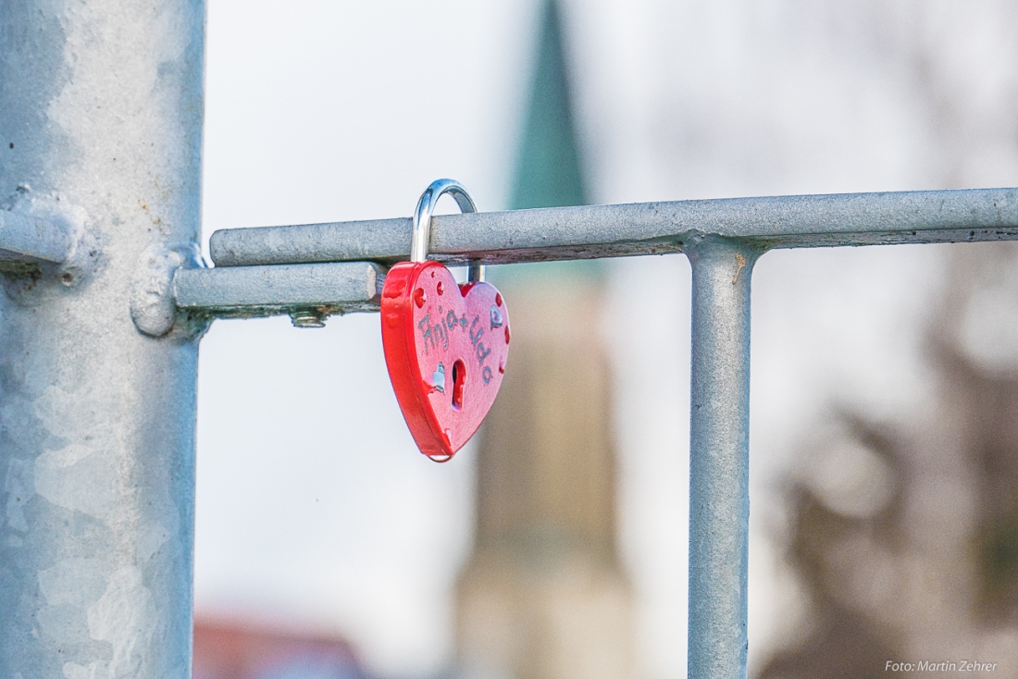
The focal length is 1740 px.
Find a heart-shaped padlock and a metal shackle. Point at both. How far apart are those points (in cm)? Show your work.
Heart-shaped padlock: at (443, 338), depth ~ 46.5 cm
Metal shackle: at (427, 220), depth ~ 45.0 cm
Offset in the image plane ~ 3.1 cm
Depth offset = 46.5 - 45.0 = 1.5 cm
Distance = sqrt(offset in the image plane**2 + depth offset**2) = sqrt(3.1**2 + 1.5**2) = 3.4 cm
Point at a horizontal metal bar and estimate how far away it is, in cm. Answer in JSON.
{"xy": [279, 288], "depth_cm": 45.9}
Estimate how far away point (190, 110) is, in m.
0.492
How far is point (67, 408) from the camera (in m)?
0.462
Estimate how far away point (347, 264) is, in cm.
45.4
